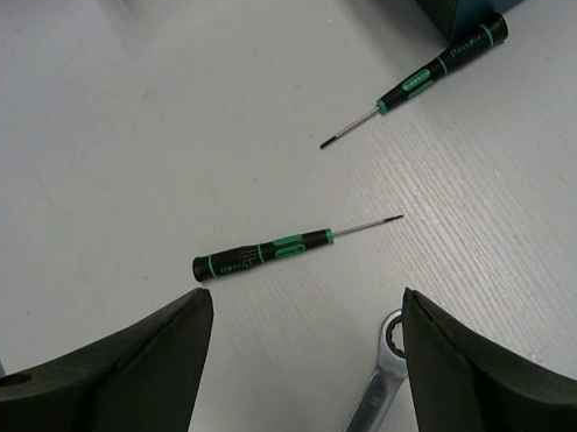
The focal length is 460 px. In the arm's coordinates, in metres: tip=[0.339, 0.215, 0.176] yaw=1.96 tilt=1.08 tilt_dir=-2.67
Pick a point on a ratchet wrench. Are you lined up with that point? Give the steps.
Ratchet wrench: at (391, 370)
Where the gripper would land if lowered vertically: (353, 318)
Gap right in the image ≈ 0.025 m
Gap up in the image ≈ -0.034 m
Image right, in the arm's axes = (cos(yaw), sin(yaw)) = (cos(1.96), sin(1.96)) = (-0.379, 0.925)
Image up, in the arm's axes = (-sin(yaw), cos(yaw)) = (-0.925, -0.379)
Move = gap right × image right + gap up × image up = 0.025 × (-0.379, 0.925) + (-0.034) × (-0.925, -0.379) = (0.022, 0.036) m
New position = tip + move = (0.339, 0.215) + (0.022, 0.036) = (0.361, 0.251) m
Length of the move = √(0.022² + 0.036²) = 0.042 m
Lined up (within 0.02 m)? 0.042 ≥ 0.02, so no
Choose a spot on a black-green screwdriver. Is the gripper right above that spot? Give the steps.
Black-green screwdriver: at (246, 257)
Where the gripper would land if lowered vertically: (353, 318)
Gap right in the image ≈ -0.072 m
Gap up in the image ≈ 0.040 m
Image right, in the arm's axes = (cos(yaw), sin(yaw)) = (cos(1.96), sin(1.96)) = (-0.379, 0.925)
Image up, in the arm's axes = (-sin(yaw), cos(yaw)) = (-0.925, -0.379)
Move = gap right × image right + gap up × image up = -0.072 × (-0.379, 0.925) + 0.040 × (-0.925, -0.379) = (-0.010, -0.082) m
New position = tip + move = (0.339, 0.215) + (-0.010, -0.082) = (0.329, 0.133) m
Length of the move = √((-0.010)² + (-0.082)²) = 0.083 m
Lined up (within 0.02 m)? 0.083 ≥ 0.02, so no
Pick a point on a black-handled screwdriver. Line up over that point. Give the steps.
Black-handled screwdriver: at (492, 33)
Where the gripper would land if lowered vertically: (353, 318)
Gap right in the image ≈ 0.097 m
Gap up in the image ≈ 0.188 m
Image right, in the arm's axes = (cos(yaw), sin(yaw)) = (cos(1.96), sin(1.96)) = (-0.379, 0.925)
Image up, in the arm's axes = (-sin(yaw), cos(yaw)) = (-0.925, -0.379)
Move = gap right × image right + gap up × image up = 0.097 × (-0.379, 0.925) + 0.188 × (-0.925, -0.379) = (-0.211, 0.018) m
New position = tip + move = (0.339, 0.215) + (-0.211, 0.018) = (0.128, 0.233) m
Length of the move = √((-0.211)² + 0.018²) = 0.212 m
Lined up before the move (within 0.02 m)? 0.212 ≥ 0.02, so no
